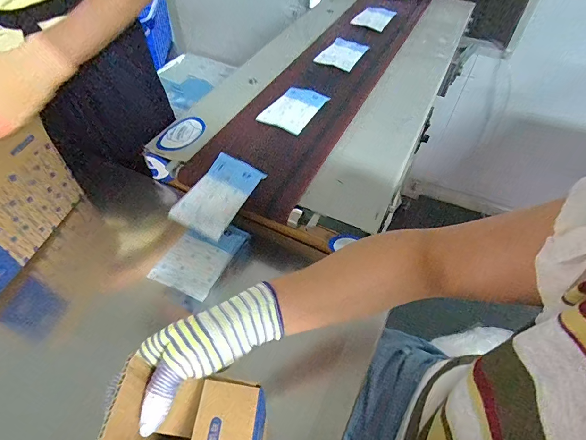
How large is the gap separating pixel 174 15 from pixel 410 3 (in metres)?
1.038

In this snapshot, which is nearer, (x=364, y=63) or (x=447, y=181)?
(x=364, y=63)

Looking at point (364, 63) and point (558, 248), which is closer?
point (558, 248)

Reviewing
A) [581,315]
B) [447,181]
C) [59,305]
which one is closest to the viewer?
[581,315]

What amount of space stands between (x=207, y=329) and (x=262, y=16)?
1415mm

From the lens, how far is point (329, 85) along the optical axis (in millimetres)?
1031

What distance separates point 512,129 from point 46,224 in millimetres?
1618

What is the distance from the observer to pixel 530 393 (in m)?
0.242

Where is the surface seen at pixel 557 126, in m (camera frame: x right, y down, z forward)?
(1.037, -0.365, 1.343)

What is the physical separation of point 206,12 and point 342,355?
1.506 m

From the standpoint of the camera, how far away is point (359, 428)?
1.596ft

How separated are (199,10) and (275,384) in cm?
153.3

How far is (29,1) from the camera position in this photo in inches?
19.39

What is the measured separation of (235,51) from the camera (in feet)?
5.067

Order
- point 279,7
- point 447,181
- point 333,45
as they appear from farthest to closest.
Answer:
point 447,181, point 279,7, point 333,45

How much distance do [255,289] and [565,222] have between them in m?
0.241

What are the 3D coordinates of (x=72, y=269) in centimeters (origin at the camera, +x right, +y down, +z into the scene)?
(-40.4, 9.1, 62.9)

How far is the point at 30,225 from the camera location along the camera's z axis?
525mm

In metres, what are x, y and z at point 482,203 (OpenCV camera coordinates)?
(0.898, -0.077, 1.623)

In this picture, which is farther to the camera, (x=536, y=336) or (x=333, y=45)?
(x=333, y=45)

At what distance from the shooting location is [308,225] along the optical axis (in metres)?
0.508

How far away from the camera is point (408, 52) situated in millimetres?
1287

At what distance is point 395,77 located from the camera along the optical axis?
1461 millimetres
